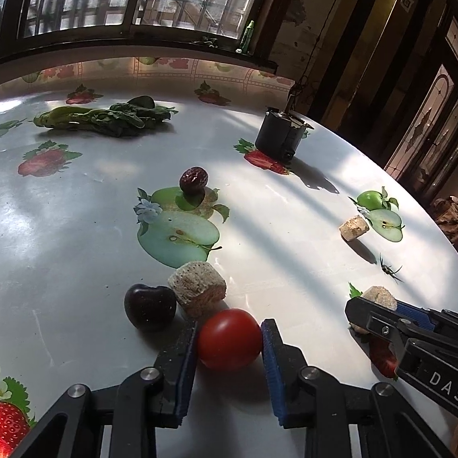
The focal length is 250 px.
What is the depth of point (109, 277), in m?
0.138
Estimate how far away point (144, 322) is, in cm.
11.6
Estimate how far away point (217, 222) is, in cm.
19.5
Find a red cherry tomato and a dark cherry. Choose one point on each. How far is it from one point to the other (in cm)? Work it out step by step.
Red cherry tomato: pixel (230, 339), depth ≈ 10.6 cm
Dark cherry: pixel (149, 307), depth ≈ 11.5 cm
Gap across the image ≈ 4.1 cm
Depth gap = 11.5 − 10.6 = 0.9 cm
Distance = √(gap across the image² + depth gap²) = √(4.1² + 0.9²) = 4.2 cm
